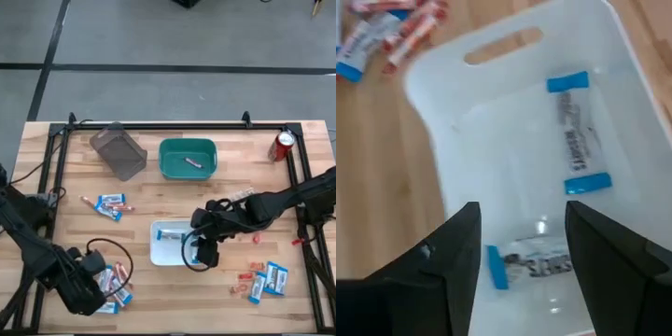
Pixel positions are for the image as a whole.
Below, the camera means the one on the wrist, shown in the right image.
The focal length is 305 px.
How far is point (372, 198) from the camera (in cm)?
27.8
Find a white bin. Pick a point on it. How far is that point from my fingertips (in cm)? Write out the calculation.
Where the fingertips would meet: pixel (532, 216), depth: about 10.9 cm
White bin: pixel (440, 122), depth: about 23.2 cm
Ahead = object depth - fingertip depth = 23.2 - 10.9 = 12.3 cm
Right of the fingertips: about -5.8 cm
Down from the fingertips: about -5.1 cm
Straight-line distance = sqrt(ahead^2 + right^2 + down^2) = sqrt(12.3^2 + (-5.8)^2 + (-5.1)^2) = 14.5 cm
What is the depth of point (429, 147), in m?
0.28
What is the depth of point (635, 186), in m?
0.22
